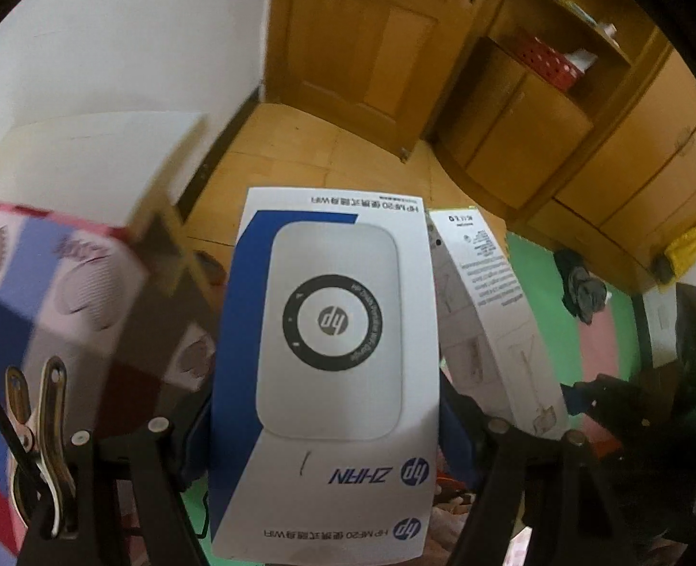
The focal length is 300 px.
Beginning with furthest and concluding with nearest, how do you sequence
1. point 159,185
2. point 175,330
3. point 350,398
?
point 175,330 → point 159,185 → point 350,398

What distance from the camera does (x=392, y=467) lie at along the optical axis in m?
0.080

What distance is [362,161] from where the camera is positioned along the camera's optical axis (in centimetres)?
132.8

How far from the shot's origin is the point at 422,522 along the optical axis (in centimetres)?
7.3

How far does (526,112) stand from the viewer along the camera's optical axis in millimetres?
882

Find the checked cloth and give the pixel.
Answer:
[41,306]

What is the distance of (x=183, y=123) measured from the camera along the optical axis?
207mm

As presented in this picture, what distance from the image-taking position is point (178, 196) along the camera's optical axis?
0.890 m

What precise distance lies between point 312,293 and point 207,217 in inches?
43.01

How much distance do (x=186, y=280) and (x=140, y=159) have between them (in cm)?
23.7

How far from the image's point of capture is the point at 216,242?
98.9 centimetres

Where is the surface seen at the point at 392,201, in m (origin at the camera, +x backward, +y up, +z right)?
(-0.119, 0.034, 0.019)

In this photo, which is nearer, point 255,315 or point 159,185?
point 255,315

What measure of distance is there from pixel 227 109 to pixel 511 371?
137.5 cm

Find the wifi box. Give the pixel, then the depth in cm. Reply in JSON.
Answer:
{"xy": [334, 368], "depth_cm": 9.1}

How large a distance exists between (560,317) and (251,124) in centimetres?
189.3

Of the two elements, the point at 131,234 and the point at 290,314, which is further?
the point at 131,234

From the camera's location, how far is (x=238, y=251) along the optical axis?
4.07 inches

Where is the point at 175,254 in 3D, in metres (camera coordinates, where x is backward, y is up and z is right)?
(-0.307, 0.035, -0.206)
